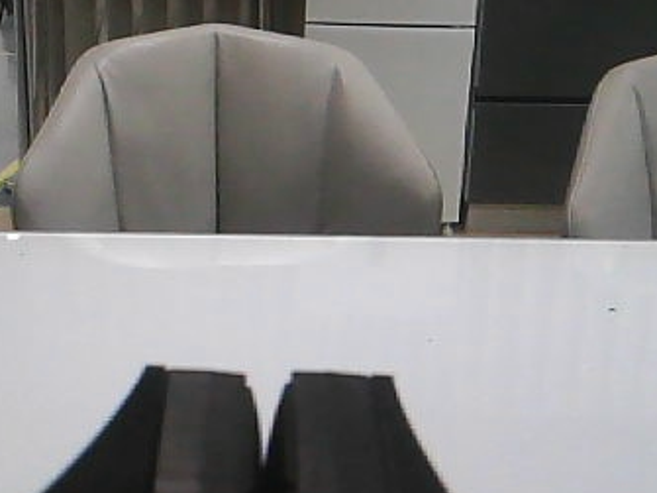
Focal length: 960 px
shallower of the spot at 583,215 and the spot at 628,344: spot at 628,344
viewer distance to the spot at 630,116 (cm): 109.2
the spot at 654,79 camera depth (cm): 111.0
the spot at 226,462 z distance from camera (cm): 9.5
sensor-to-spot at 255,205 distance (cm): 117.5
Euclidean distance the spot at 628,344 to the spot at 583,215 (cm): 34.7
